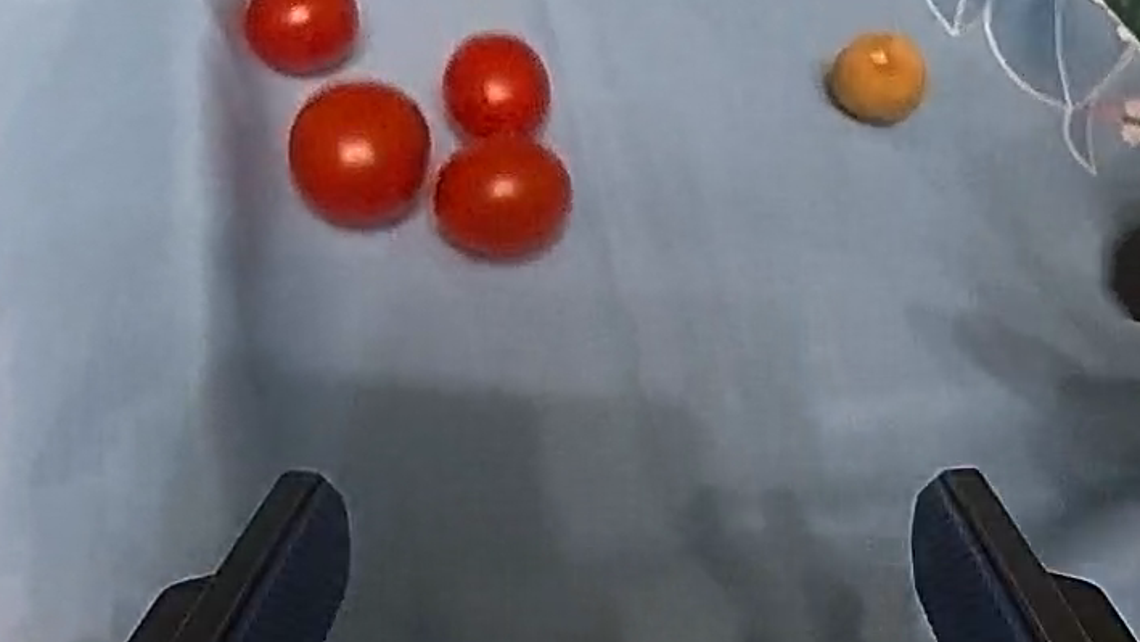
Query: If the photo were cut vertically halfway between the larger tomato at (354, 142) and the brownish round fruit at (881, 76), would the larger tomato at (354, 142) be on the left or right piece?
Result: left
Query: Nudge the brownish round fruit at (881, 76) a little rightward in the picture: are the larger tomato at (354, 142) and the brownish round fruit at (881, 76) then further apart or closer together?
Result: further apart
